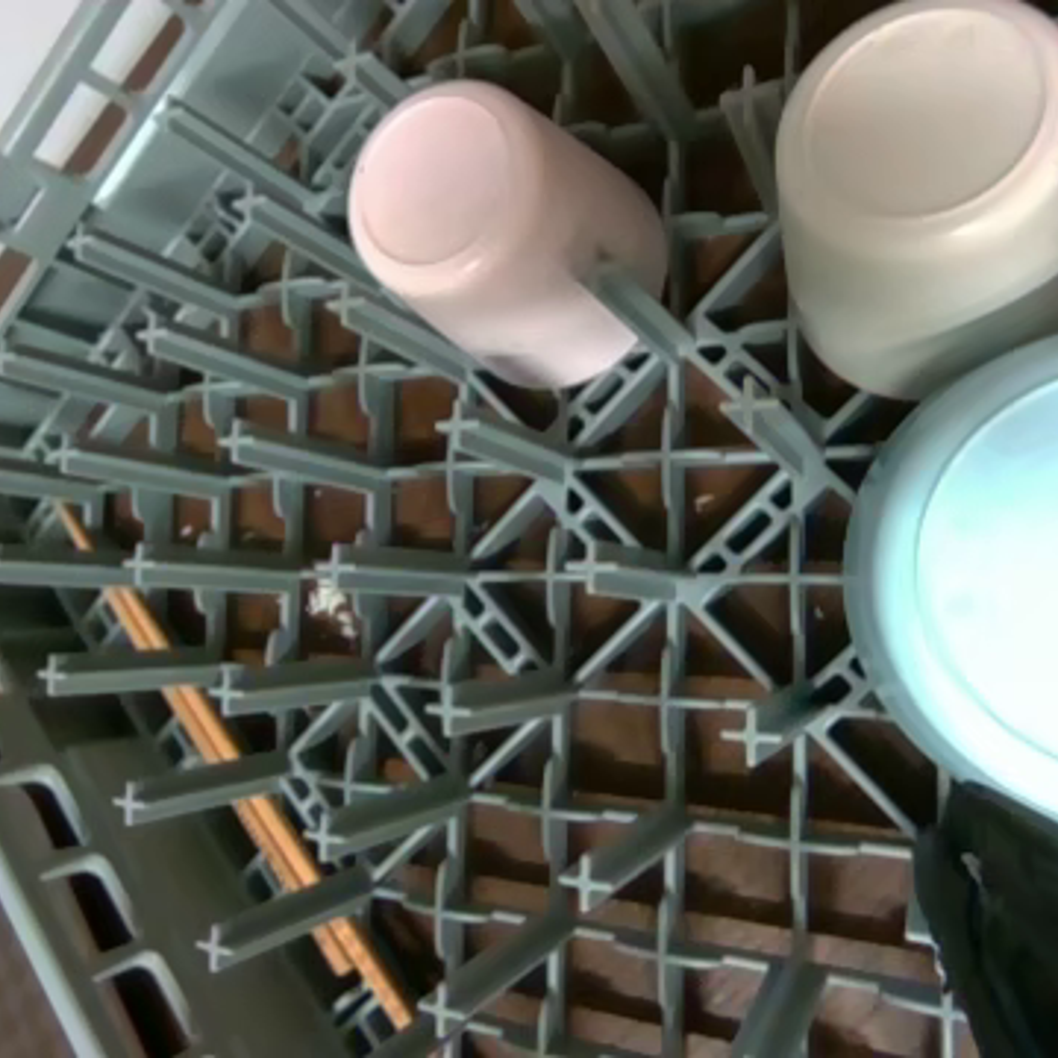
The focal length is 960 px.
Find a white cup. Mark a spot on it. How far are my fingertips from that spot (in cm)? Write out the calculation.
Where the fingertips would meet: at (439, 875), depth ≈ 9.5 cm
White cup: at (492, 210), depth ≈ 23.6 cm
Ahead = object depth - fingertip depth = 23.6 - 9.5 = 14.1 cm
Right of the fingertips ≈ 1.3 cm
Down from the fingertips ≈ -11.3 cm
Straight-line distance = √(ahead² + right² + down²) = √(14.1² + 1.3² + (-11.3)²) = 18.1 cm
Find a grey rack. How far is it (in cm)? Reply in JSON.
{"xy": [177, 327], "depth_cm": 36.4}
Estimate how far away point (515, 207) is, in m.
0.234
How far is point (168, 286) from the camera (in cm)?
37.8
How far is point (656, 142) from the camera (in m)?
0.311
